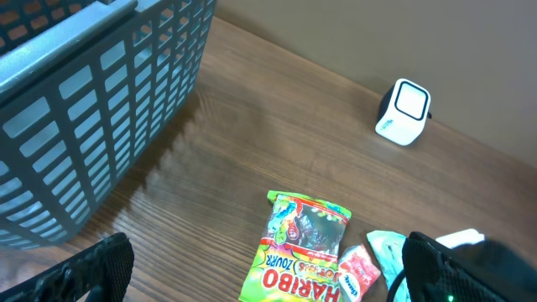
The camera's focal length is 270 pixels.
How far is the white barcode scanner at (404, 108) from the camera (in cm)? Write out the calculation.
Actual span ≈ 13.8 cm
Edge pixels: (389, 140), (417, 85)
Apparent span = √((417 − 389)² + (140 − 85)²) = 62 px
Distance = focal length × actual span ÷ apparent span = 270 × 13.8 ÷ 62 = 60.1 cm
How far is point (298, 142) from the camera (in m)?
0.530
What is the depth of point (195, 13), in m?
0.309
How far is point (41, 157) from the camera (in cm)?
18.6
